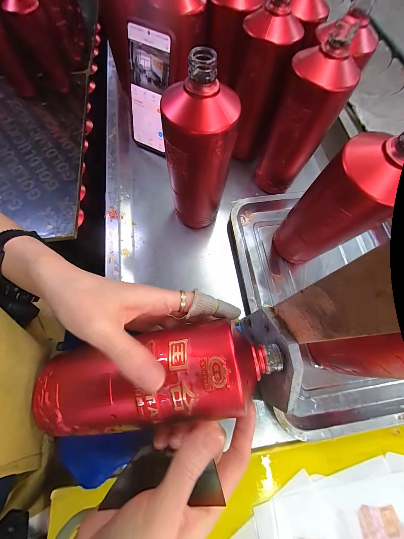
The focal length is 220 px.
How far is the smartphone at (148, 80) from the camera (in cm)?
36.6
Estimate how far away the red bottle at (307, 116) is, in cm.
32.6
